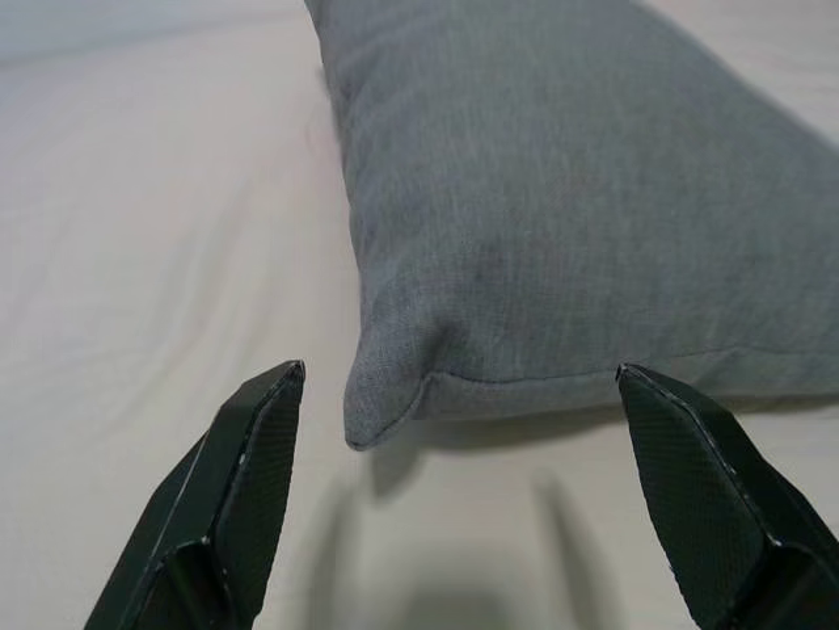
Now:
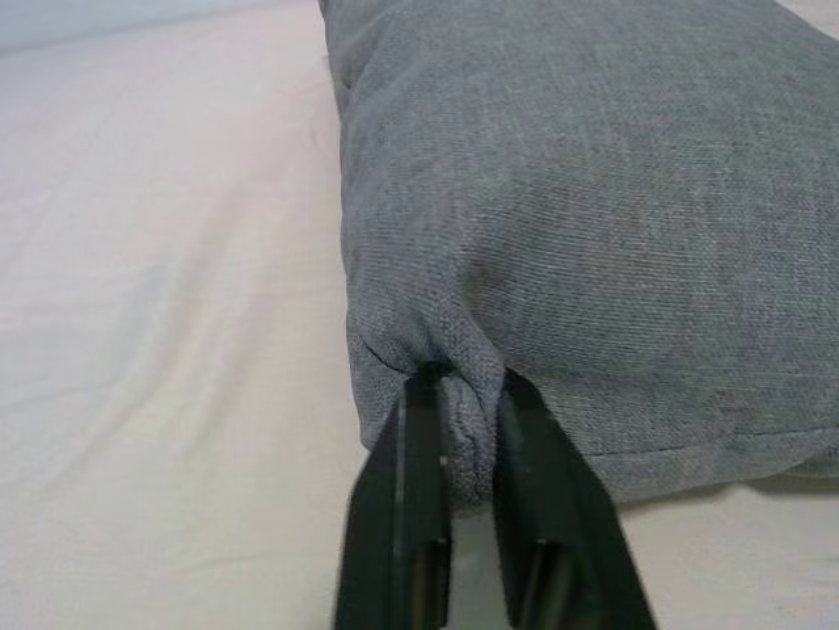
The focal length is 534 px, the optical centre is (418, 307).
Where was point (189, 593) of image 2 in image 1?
hidden
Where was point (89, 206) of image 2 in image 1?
[118, 204]
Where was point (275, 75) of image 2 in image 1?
[275, 85]
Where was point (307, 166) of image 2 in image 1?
[307, 165]
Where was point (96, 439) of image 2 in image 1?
[146, 386]
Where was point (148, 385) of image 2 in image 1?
[185, 345]
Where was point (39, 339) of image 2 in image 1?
[89, 313]
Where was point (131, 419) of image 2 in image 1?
[173, 370]
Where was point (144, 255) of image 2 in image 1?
[171, 243]
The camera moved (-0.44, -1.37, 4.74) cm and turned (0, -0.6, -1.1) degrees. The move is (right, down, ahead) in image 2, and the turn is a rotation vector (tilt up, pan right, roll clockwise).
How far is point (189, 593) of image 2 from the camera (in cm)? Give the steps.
Match in image 1: hidden, so can't triangulate
Estimated depth ~ 14.4 cm
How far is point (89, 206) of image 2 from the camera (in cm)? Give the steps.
Match in image 1: (118, 204)
Lens distortion: small
With the camera's turn undone = (118, 204) rotated by (0, 0.6, 1.1) degrees = (127, 199)
Disparity in x = 127 - 89 = 38 px
Pixels from centre = 127 - 418 = -291 px
Depth = (focal length * move right - pixels from centre * move ahead) / disparity = (534 * (-0.44) - (-291) * 4.74) / 38 = (-234.96 - (-1379.34)) / 38 = 1144.38 / 38 = 30.1 cm
